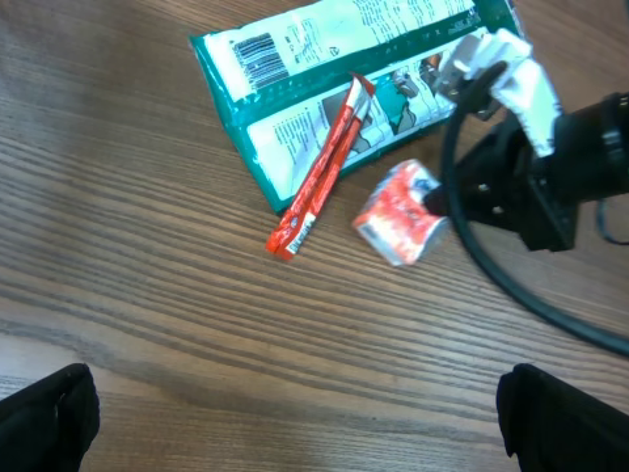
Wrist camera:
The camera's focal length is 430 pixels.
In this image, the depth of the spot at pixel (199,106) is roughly 31.3 cm.
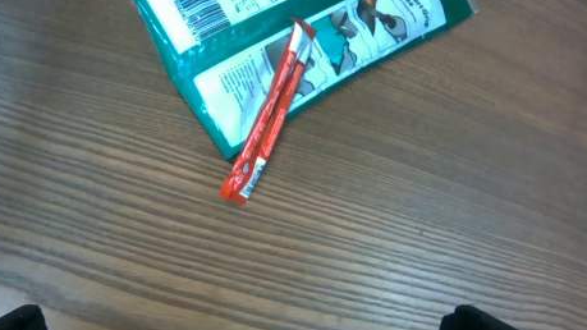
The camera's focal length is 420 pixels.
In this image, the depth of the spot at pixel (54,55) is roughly 28.4 cm.
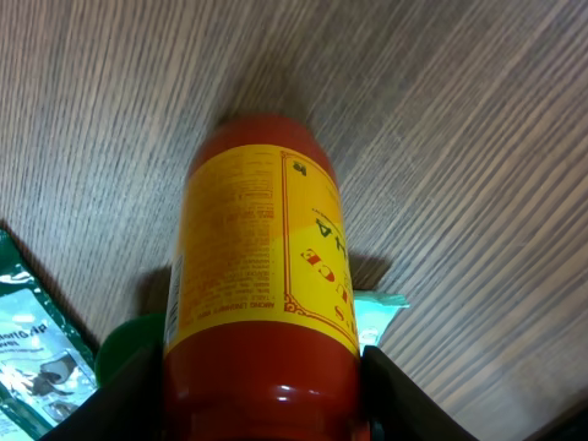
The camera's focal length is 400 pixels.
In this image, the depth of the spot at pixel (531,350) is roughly 27.5 cm.
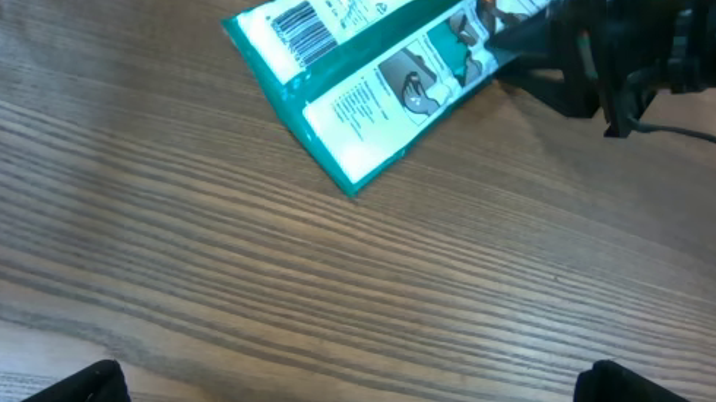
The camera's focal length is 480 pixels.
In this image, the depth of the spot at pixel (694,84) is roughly 25.0 cm.
